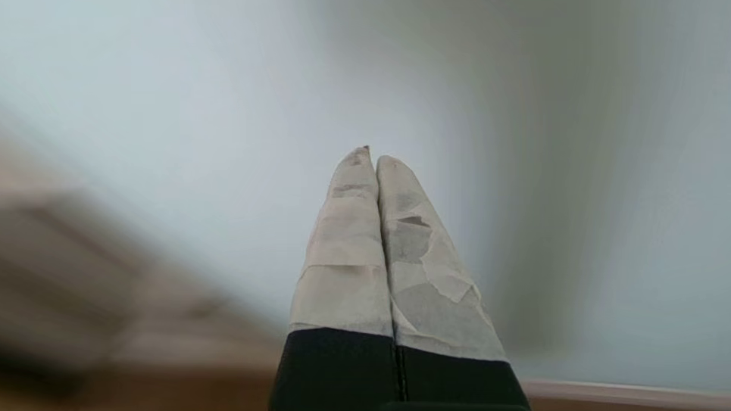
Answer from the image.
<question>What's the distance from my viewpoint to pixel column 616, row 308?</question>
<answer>51.9cm.</answer>
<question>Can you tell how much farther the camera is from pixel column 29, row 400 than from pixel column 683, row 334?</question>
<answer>33.6cm.</answer>
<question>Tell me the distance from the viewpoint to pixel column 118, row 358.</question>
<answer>95.9cm.</answer>
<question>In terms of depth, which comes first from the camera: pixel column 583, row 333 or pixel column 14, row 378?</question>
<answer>Pixel column 583, row 333.</answer>
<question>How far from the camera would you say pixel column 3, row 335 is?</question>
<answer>78.3cm.</answer>
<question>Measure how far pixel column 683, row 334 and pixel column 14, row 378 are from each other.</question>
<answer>109.6cm.</answer>
